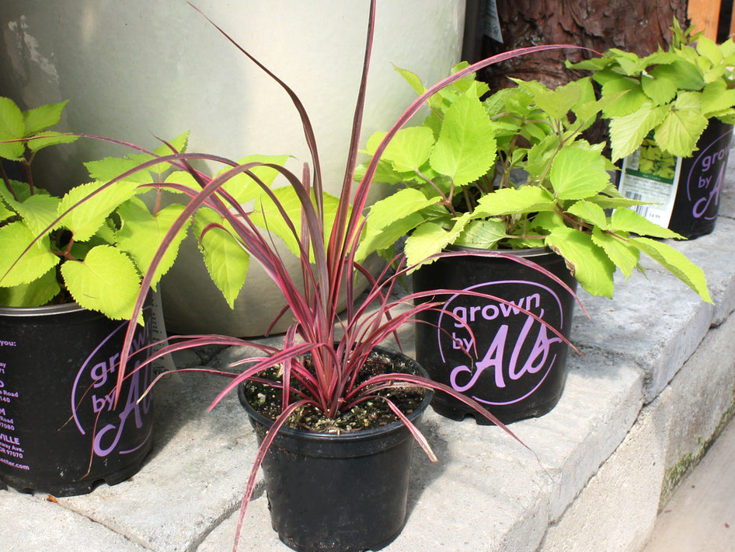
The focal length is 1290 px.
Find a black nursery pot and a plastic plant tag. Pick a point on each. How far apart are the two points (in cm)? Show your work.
Black nursery pot: pixel (337, 485), depth ≈ 101.7 cm
Plastic plant tag: pixel (651, 182), depth ≈ 157.5 cm
Offset across the image ≈ 47.5 cm
Depth offset = 157.5 − 101.7 = 55.8 cm
Straight-line distance = √(offset across the image² + depth offset²) = √(47.5² + 55.8²) = 73.3 cm
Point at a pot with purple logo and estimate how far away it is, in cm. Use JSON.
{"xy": [57, 396], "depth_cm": 106.9}
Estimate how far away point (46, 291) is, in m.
1.060
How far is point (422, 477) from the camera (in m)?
1.143
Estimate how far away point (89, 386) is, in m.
1.075
